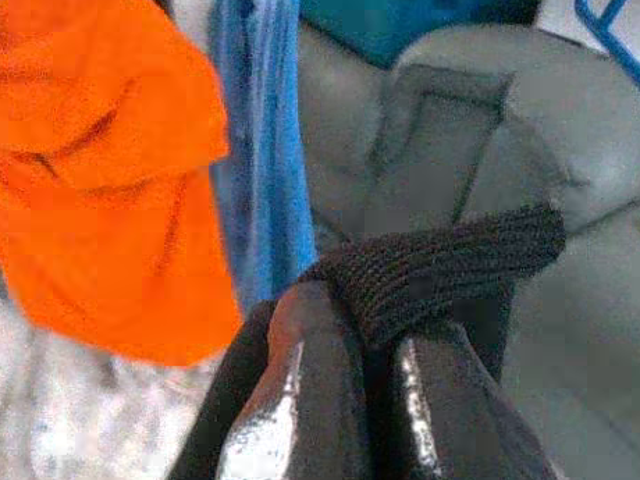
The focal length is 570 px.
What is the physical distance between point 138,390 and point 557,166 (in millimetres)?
705

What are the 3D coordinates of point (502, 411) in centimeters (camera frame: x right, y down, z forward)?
(2.1, 1.9, 6.2)

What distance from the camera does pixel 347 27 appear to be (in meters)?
1.048

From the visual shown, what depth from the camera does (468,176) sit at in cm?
90.3

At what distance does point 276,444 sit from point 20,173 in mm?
534

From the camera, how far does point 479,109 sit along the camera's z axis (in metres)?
0.858

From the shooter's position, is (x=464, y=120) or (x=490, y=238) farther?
(x=464, y=120)

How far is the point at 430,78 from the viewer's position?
2.946 feet

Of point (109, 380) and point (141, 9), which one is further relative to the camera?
point (109, 380)

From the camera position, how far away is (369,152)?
102.6 centimetres

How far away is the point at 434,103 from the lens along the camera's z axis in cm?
91.2

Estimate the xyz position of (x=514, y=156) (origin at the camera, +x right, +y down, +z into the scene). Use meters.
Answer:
(0.277, -0.118, 0.812)

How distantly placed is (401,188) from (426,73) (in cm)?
20.6

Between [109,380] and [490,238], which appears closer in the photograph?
[490,238]

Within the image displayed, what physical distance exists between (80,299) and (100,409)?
12.52 inches

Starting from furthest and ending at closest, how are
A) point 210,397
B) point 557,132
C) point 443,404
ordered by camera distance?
point 557,132 > point 210,397 > point 443,404

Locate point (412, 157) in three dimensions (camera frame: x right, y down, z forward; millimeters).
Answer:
(158, -139, 975)

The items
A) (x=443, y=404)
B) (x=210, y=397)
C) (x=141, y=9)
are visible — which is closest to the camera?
(x=443, y=404)

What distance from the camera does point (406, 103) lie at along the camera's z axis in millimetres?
943

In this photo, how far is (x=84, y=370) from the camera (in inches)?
35.43

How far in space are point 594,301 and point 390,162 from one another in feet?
1.421

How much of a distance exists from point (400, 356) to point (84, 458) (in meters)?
0.853

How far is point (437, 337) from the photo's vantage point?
69mm
